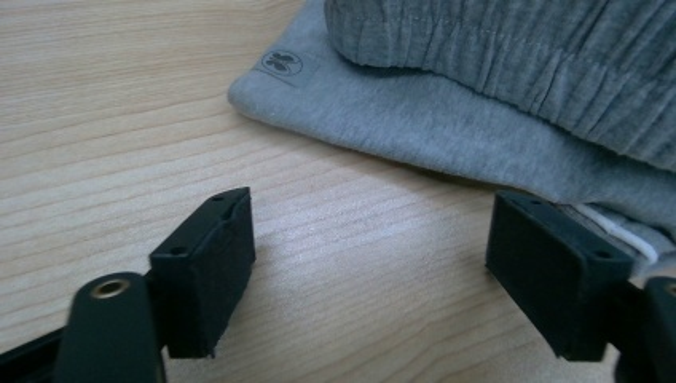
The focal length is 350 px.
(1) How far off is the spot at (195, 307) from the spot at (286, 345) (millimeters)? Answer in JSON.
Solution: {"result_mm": 38}
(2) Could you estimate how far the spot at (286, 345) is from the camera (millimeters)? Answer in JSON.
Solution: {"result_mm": 93}
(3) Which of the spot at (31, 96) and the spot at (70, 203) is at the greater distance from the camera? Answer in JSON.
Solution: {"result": "spot at (31, 96)"}
